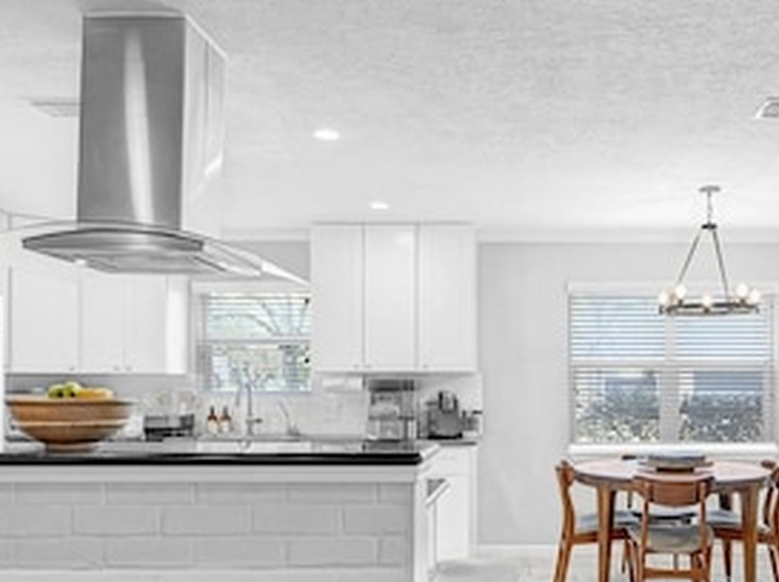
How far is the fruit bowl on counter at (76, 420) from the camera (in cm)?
264.3
